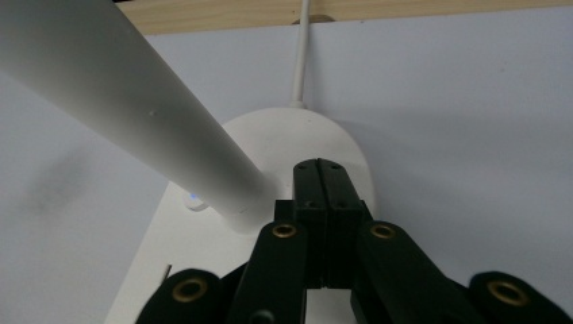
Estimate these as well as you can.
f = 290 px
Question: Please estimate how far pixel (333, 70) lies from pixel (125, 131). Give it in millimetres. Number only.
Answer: 144

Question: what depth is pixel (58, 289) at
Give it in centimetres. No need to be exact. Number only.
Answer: 18

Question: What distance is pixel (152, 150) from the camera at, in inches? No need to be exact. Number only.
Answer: 3

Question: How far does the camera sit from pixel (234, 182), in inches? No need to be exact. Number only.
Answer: 4

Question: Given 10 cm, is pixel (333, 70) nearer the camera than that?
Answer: No

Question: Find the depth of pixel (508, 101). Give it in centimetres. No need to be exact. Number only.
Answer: 14

